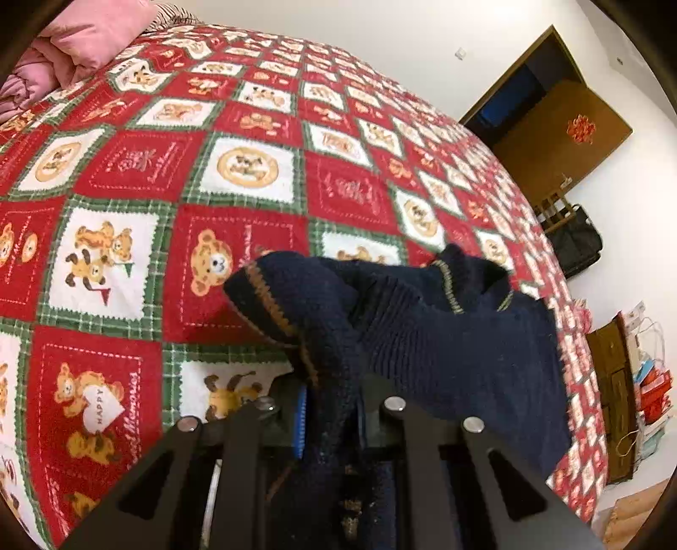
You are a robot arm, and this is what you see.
Q: From the camera's point of view, is the point at (447,118) or the point at (494,349) farther away? Return JSON.
A: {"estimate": "point at (447,118)"}
Q: Give the depth of the point at (307,359) relative to the camera. Give it in cm. No need to be exact. Return JSON.
A: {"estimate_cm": 10}
Q: I'm wondering how far the point at (471,191) is from the point at (502,172). Give it in cm. No need to be exact. Return JSON.
A: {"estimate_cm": 57}
Q: Distance from camera to the point at (502,172): does it exceed 46 centimetres? Return JSON.
A: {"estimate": true}
Q: Which one is more distant from the lens: the point at (192,169) or the point at (478,312)? Return JSON.
A: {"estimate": "point at (478,312)"}
Q: How far away does the point at (471,191) sit from the point where this was shot? Give it in cm. No need to be exact. Return JSON.
A: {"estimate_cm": 44}
